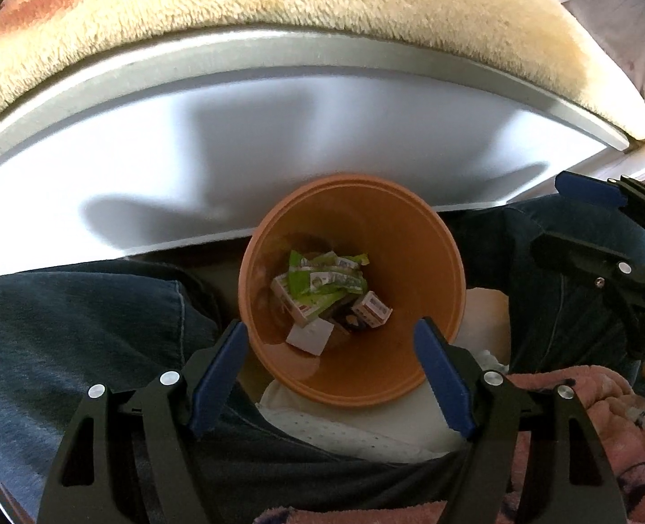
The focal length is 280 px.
> I need to know if point (487, 272) is closer than 90 cm to the camera. Return a boolean.
True
> distance from the orange bin at (439, 267) to point (343, 392)? Report lengths in cm.
18.2
> From the camera, how far is point (211, 367)? Report lengths in cm.
8.2
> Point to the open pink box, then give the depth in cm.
Open pink box not visible.
